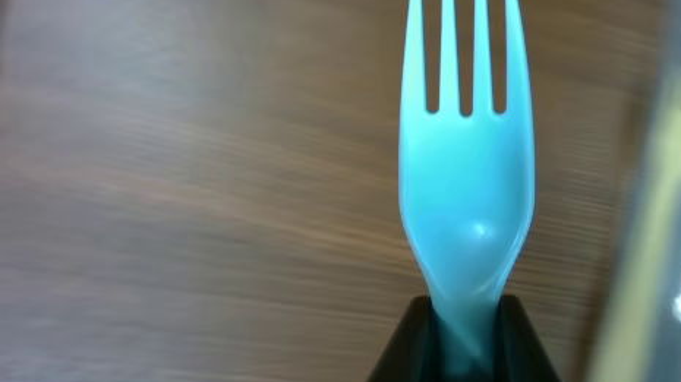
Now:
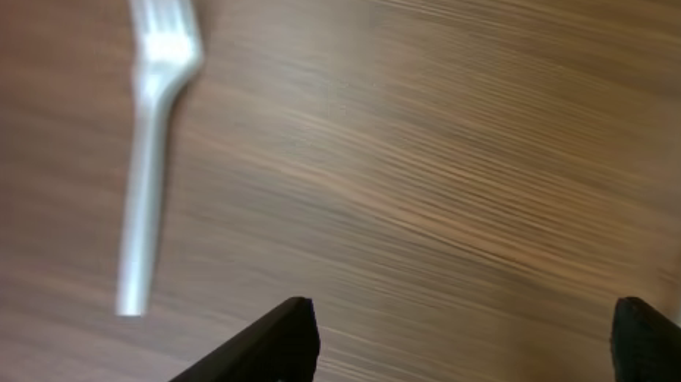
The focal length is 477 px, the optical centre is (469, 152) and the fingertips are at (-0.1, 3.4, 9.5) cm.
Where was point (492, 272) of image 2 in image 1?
[417, 284]
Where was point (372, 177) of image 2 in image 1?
[276, 194]
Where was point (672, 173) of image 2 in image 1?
[592, 159]
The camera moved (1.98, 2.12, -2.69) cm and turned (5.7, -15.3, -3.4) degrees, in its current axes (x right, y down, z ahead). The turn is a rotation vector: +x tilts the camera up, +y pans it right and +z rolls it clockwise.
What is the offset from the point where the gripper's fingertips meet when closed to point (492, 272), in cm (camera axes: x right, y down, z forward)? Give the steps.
Same point in image 1: (417, 284)
Lens distortion: small
With the camera's turn undone = (417, 284) rotated by (-5.7, 15.3, 3.4) degrees = (536, 338)
Disparity in y = 338 - 272 = 66 px
Pixels from centre = 338 - 152 = 186 px
Depth = (focal length · move down - pixels from centre · move ahead) / disparity = (477 · 2.12 - 186 · (-2.69)) / 66 = (1011.24 - (-500.34)) / 66 = 1511.58 / 66 = 22.9 cm
Right of the camera = (x - centre x) · depth / focal length = (492 - 469) · 22.9 / 477 = 1.1 cm
Down from the camera = (y - centre y) · depth / focal length = (272 - 152) · 22.9 / 477 = 5.8 cm
Offset = (right, down, depth) - fingertips = (1.1, 5.8, 22.9) - (-0.1, 3.4, 9.5) = (1.2, 2.4, 13.4) cm
Would the fingertips close on that exact spot? no
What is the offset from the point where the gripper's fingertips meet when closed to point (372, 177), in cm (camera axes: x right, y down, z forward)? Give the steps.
Same point in image 1: (276, 194)
Lens distortion: small
With the camera's turn undone = (276, 194) rotated by (-5.7, 15.3, 3.4) degrees = (408, 231)
Disparity in y = 231 - 177 = 54 px
Pixels from centre = 231 - 152 = 79 px
Depth = (focal length · move down - pixels from centre · move ahead) / disparity = (477 · 2.12 - 79 · (-2.69)) / 54 = (1011.24 - (-212.51)) / 54 = 1223.75 / 54 = 22.7 cm
Right of the camera = (x - centre x) · depth / focal length = (372 - 469) · 22.7 / 477 = -4.6 cm
Down from the camera = (y - centre y) · depth / focal length = (177 - 152) · 22.7 / 477 = 1.2 cm
Offset = (right, down, depth) - fingertips = (-4.6, 1.2, 22.7) - (-0.1, 3.4, 9.5) = (-4.5, -2.2, 13.2) cm
Would the fingertips close on that exact spot? no
